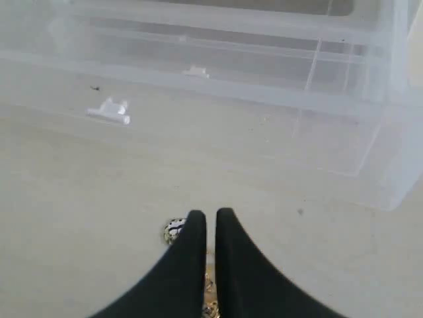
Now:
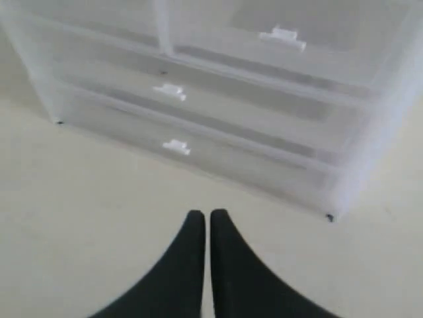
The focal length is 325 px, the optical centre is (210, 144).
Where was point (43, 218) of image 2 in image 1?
[72, 158]
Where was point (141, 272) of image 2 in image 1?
[174, 194]
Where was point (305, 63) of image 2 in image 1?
out of view
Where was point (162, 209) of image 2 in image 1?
[187, 138]
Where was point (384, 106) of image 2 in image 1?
out of view
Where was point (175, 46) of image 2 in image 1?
out of view
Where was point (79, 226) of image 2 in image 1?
[107, 161]
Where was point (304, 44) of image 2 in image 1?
out of view
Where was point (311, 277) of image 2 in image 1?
[351, 181]
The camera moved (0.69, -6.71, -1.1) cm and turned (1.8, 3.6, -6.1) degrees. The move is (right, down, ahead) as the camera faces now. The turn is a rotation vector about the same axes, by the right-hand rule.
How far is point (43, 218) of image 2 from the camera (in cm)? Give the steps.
Match in image 1: (72, 158)
Lens distortion: small
Corrected for the turn = (72, 158) rotated by (-1.8, -3.6, 6.1) degrees = (46, 152)
Disparity in y = 152 − 218 = -66 px
Pixels from centre = 152 − 144 = 8 px
Depth = (focal length × move down − pixels from centre × move ahead) / disparity = (325 × (-6.71) − 8 × (-1.1)) / (-66) = (-2180.75 − (-8.8)) / (-66) = -2171.95 / (-66) = 32.9 cm
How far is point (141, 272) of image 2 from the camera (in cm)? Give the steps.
Match in image 1: (174, 194)
Lens distortion: small
Corrected for the turn = (174, 194) rotated by (-1.8, -3.6, 6.1) degrees = (147, 200)
Disparity in y = 200 − 272 = -72 px
Pixels from centre = 200 − 144 = 56 px
Depth = (focal length × move down − pixels from centre × move ahead) / disparity = (325 × (-6.71) − 56 × (-1.1)) / (-72) = (-2180.75 − (-61.6)) / (-72) = -2119.15 / (-72) = 29.4 cm
